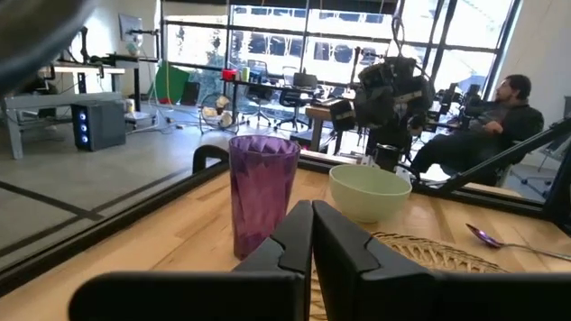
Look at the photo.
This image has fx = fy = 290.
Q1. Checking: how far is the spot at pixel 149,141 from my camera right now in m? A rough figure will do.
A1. 3.6 metres.

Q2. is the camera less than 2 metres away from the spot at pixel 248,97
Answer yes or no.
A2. No.

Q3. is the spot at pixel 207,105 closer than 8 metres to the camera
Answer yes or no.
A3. Yes.

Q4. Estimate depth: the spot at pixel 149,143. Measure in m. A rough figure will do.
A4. 3.5 metres.

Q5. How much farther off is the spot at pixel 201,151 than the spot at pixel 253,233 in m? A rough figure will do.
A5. 0.3 metres.

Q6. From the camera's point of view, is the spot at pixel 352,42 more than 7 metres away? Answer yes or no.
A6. No.

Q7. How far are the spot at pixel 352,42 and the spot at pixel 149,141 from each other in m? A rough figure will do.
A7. 3.2 metres.

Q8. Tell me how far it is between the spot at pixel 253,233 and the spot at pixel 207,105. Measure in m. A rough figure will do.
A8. 4.8 metres.

